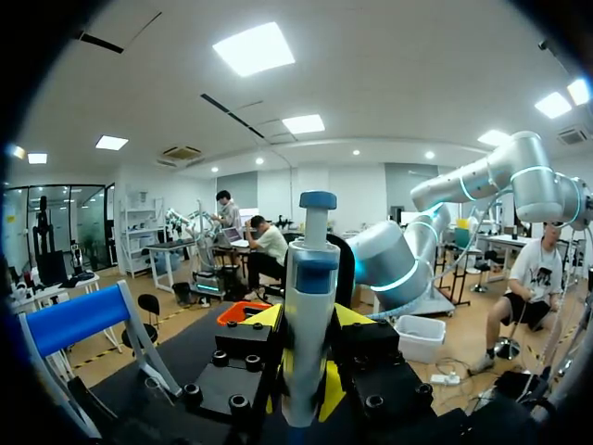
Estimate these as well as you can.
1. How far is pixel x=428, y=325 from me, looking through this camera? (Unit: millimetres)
Approximately 1251 mm.
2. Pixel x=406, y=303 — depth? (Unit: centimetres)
Approximately 29.2 cm.
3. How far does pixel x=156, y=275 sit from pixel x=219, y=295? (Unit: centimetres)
Approximately 141.6 cm.
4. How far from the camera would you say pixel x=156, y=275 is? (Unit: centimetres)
Approximately 261.9 cm.
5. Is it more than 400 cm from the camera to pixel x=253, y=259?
No.
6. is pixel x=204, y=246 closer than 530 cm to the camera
Yes.
